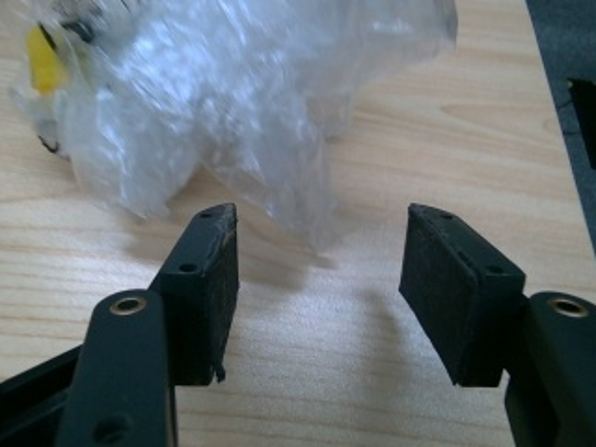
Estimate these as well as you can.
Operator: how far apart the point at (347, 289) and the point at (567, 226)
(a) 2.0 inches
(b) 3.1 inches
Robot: b
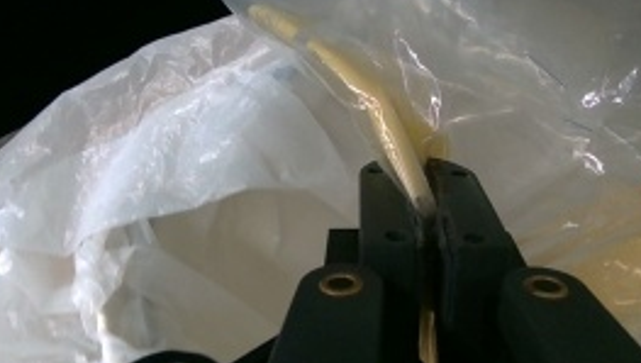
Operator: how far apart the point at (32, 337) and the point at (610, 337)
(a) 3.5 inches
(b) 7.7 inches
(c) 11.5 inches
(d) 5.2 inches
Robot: d
